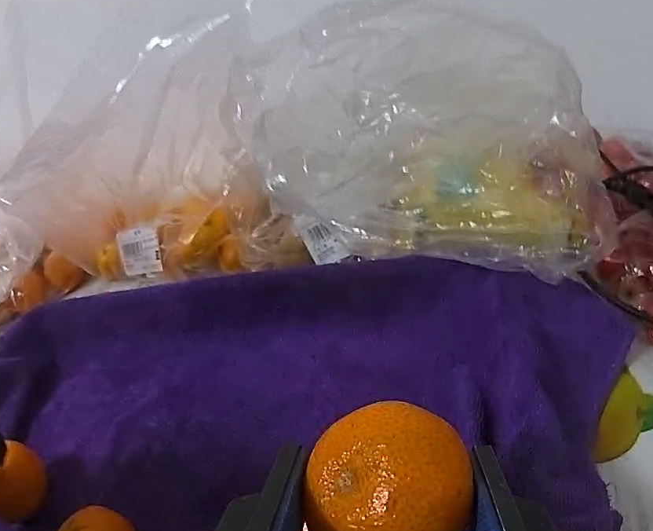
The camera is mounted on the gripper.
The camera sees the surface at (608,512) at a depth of eleven centimetres.
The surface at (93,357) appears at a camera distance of thirty centimetres.
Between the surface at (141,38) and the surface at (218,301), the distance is twenty-eight centimetres.
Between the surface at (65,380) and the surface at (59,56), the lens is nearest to the surface at (65,380).
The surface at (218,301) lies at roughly twenty-eight centimetres from the camera.
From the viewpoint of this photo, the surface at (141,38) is thirty-nine centimetres away.
